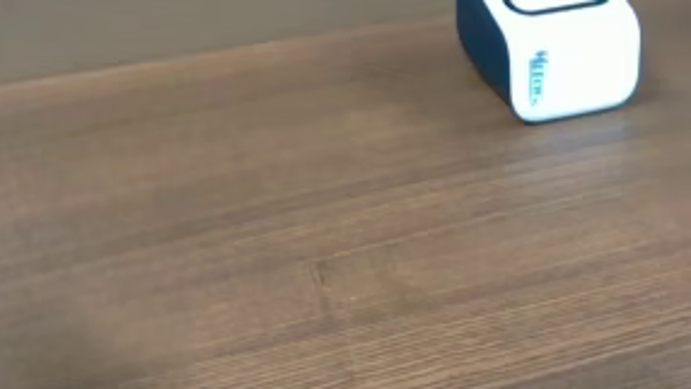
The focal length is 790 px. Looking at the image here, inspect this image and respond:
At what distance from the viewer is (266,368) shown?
337 millimetres

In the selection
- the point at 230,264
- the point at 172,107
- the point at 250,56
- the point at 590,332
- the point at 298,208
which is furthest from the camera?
the point at 250,56

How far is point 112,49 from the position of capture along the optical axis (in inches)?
23.48

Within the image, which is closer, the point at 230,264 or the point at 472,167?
the point at 230,264

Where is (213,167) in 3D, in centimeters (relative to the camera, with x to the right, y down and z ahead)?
(-7.9, -1.6, 47.1)

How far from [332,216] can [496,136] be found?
0.125 meters

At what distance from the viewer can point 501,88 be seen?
1.644 ft

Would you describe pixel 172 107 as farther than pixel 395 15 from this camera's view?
No

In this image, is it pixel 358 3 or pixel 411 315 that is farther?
pixel 358 3

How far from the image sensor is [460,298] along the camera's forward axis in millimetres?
365

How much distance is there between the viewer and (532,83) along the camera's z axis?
47.5 centimetres

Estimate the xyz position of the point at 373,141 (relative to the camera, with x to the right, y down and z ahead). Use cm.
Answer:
(1.7, -3.3, 48.6)

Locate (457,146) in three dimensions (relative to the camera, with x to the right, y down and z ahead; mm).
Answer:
(68, -29, 475)

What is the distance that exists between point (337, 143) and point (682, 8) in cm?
33.2

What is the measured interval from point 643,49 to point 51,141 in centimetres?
41.9

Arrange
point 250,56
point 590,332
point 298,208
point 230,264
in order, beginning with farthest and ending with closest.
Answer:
1. point 250,56
2. point 298,208
3. point 230,264
4. point 590,332

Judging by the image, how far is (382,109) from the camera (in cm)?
51.8

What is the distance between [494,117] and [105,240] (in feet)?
0.819

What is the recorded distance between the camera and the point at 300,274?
38.8 cm

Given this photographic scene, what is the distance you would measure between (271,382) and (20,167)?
0.249 m

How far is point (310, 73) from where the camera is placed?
0.569 metres

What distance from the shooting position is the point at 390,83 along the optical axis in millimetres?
550

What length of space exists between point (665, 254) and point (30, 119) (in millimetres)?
413
